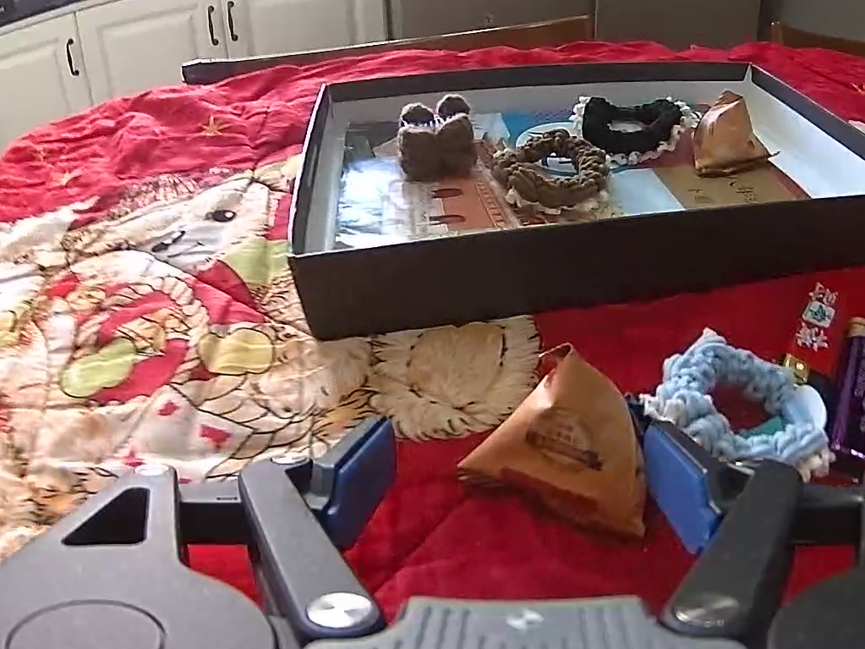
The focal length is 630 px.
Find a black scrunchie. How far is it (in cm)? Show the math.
Pixel: (658, 119)
Endpoints: (581, 124), (674, 128)
Size in pixels = sqrt((674 - 581)**2 + (128 - 124)**2) = 93 px
Actual size ~ 5.5 cm
Depth = focal length * actual size / size in pixels = 630 * 5.5 / 93 = 37.3 cm
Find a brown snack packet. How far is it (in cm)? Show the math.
Pixel: (568, 448)
Endpoints: (514, 411), (644, 509)
Size in pixels = sqrt((644 - 514)**2 + (509 - 411)**2) = 163 px
Actual size ~ 4.6 cm
Depth = focal length * actual size / size in pixels = 630 * 4.6 / 163 = 17.8 cm
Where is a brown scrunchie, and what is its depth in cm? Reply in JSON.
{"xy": [517, 168], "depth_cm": 30.8}
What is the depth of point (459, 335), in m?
0.246
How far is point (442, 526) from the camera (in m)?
0.176
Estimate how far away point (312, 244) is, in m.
0.267
